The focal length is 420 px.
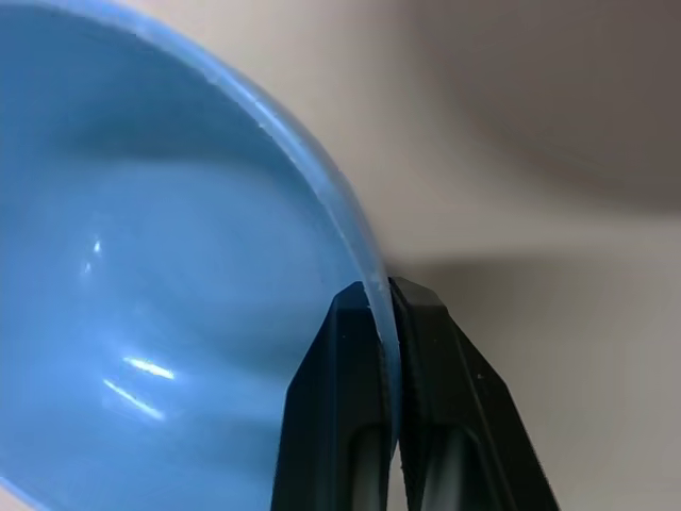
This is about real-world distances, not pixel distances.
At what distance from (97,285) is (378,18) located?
12.2 cm

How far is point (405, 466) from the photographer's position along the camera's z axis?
7.0 centimetres

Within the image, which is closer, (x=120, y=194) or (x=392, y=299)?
(x=392, y=299)

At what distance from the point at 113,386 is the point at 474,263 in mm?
126

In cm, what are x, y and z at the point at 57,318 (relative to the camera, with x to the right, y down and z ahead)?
(-9.4, 2.1, 13.9)

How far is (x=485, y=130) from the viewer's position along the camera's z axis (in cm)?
11.3

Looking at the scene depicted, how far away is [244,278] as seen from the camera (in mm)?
120

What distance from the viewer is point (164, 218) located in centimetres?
12.0

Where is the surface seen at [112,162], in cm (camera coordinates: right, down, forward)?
(-6.2, -2.6, 11.2)

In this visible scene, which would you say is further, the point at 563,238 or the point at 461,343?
the point at 563,238

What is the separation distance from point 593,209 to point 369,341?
7.3 centimetres

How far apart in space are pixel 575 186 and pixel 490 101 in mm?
31

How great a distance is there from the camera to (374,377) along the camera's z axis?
0.06 meters

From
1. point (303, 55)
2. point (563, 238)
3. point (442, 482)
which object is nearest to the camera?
point (442, 482)

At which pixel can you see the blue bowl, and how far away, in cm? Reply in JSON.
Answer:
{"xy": [160, 319], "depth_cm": 13.9}

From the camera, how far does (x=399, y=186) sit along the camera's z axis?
0.13 meters

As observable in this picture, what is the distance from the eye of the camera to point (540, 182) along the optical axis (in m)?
0.11

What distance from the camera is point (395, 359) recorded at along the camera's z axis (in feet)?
0.23
